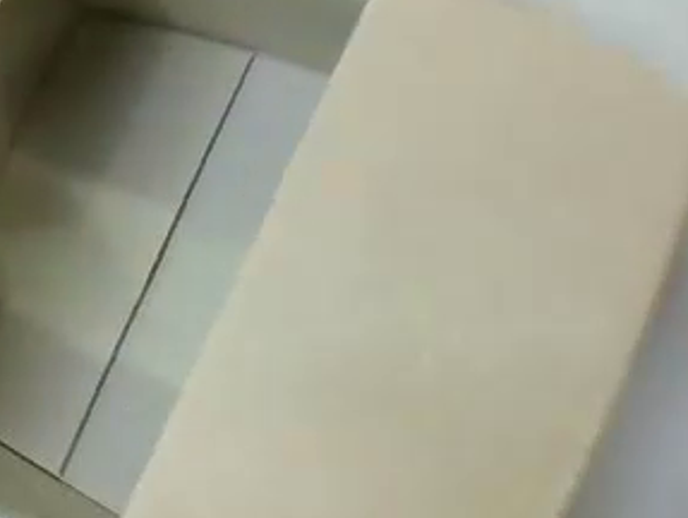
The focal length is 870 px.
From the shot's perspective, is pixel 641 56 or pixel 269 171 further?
pixel 269 171

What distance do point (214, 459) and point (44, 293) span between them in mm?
226

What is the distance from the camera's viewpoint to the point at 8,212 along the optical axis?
0.465 m

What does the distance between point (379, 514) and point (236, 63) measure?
27.3 cm

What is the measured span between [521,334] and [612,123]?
7.6 cm

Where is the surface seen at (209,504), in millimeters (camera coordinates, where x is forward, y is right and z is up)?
(257, -41, -75)

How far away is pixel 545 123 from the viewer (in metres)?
0.274

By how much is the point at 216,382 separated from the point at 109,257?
20.0cm

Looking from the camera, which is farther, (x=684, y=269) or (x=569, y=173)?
(x=684, y=269)

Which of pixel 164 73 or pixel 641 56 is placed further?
pixel 164 73

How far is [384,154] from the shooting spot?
271mm

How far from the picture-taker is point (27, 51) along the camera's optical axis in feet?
1.505

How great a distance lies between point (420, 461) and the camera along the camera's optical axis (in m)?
0.260

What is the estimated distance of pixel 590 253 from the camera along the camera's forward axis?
0.269m

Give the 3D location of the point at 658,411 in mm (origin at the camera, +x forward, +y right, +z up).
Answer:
(358, 138, -62)

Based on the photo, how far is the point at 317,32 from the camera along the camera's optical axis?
1.275 feet

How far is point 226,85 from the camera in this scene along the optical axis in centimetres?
44.8
